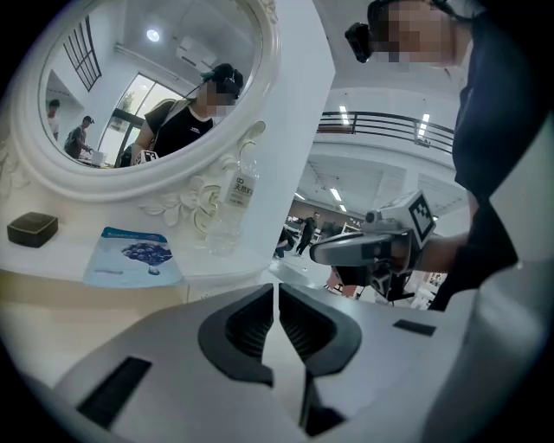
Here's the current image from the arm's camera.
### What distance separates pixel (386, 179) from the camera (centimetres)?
around 228.3 centimetres

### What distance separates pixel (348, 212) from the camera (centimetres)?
around 465.9 centimetres

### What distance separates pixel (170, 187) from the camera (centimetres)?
around 19.5 centimetres

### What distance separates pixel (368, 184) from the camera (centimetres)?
around 298.2 centimetres

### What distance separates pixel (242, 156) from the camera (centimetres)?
around 29.5 centimetres

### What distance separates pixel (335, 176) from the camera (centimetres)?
around 343.4 centimetres

